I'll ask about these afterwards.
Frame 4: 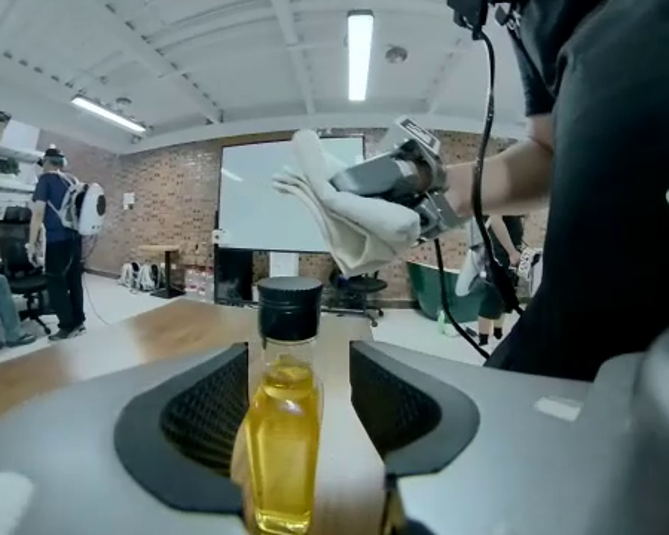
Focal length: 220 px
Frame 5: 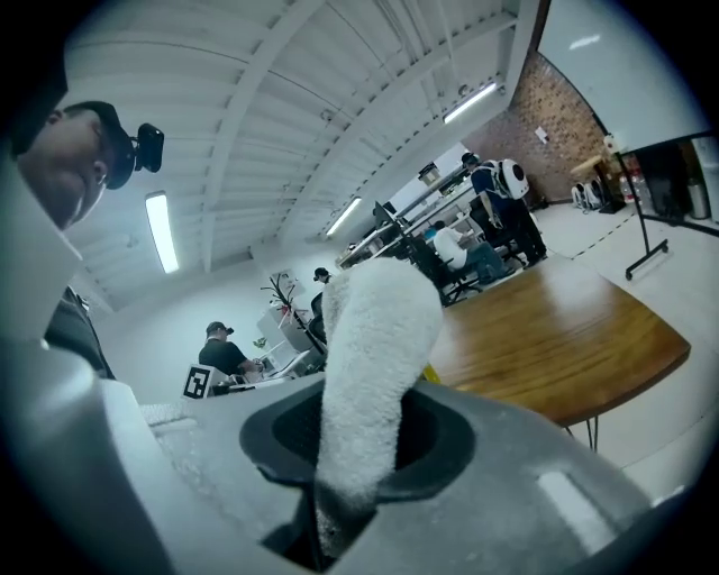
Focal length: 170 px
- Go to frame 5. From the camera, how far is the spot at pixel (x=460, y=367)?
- Around 0.39 meters.
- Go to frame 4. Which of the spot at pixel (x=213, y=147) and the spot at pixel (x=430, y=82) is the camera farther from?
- the spot at pixel (x=213, y=147)
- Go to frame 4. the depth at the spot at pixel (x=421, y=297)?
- The spot at pixel (x=421, y=297) sits about 2.77 meters away.
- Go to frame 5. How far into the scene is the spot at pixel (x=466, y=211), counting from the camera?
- Close to 2.71 meters.
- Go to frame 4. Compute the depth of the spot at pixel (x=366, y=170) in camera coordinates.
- Roughly 0.21 meters.
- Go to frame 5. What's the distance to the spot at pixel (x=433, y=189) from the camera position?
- The camera is 2.92 meters from the spot at pixel (x=433, y=189).
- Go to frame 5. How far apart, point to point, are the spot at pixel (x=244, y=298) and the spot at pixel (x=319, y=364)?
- ~1.79 meters
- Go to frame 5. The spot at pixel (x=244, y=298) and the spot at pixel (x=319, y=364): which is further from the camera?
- the spot at pixel (x=244, y=298)
